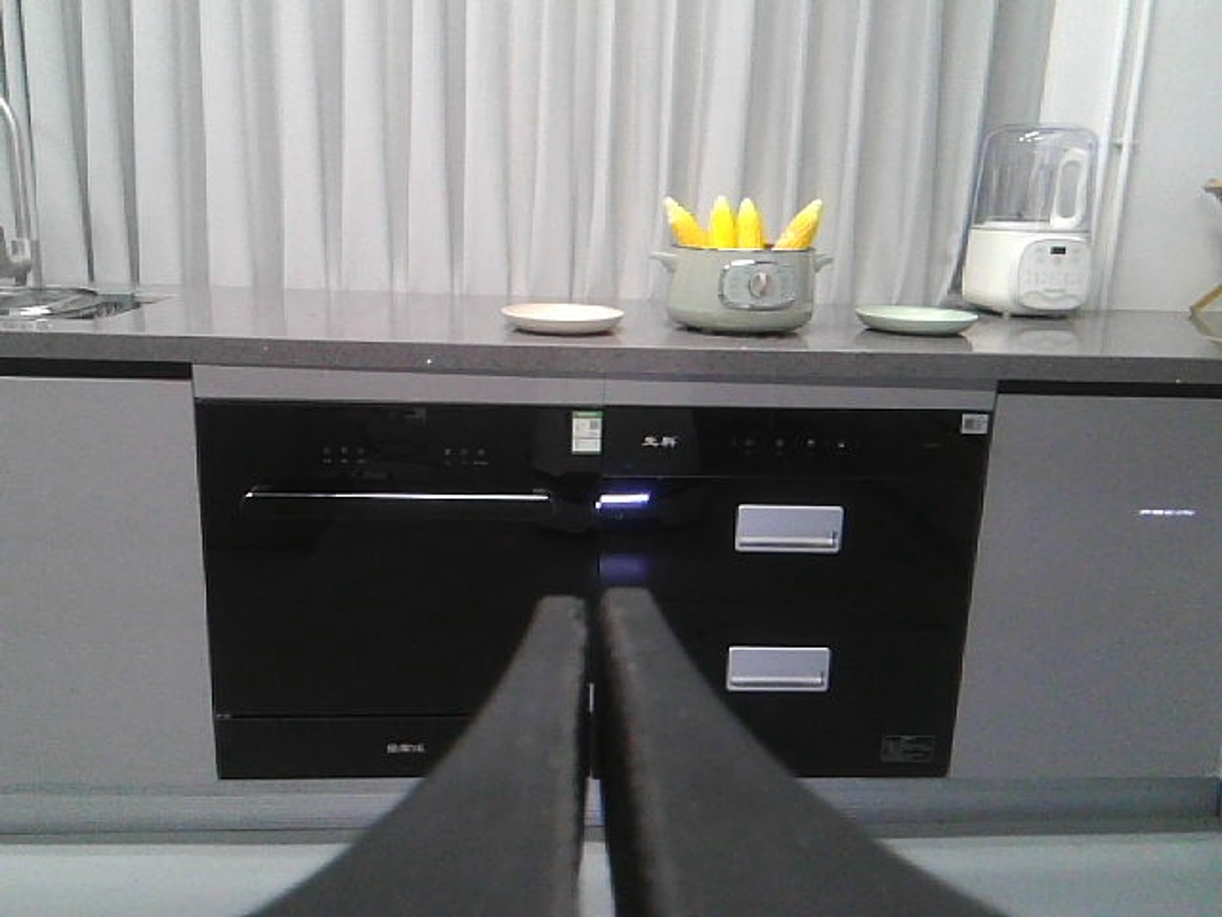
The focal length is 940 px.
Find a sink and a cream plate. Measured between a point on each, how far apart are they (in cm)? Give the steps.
Sink: pixel (48, 300), depth ≈ 158.2 cm
Cream plate: pixel (562, 318), depth ≈ 156.6 cm
Offset across the image ≈ 85.3 cm
Depth offset = 158.2 - 156.6 = 1.6 cm
Distance = √(offset across the image² + depth offset²) = √(85.3² + 1.6²) = 85.3 cm
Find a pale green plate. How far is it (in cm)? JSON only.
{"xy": [915, 319], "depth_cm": 154.0}
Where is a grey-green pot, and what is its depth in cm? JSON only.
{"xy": [739, 287], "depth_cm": 143.9}
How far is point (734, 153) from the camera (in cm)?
189.9
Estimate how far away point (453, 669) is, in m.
1.464
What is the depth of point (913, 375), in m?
1.390
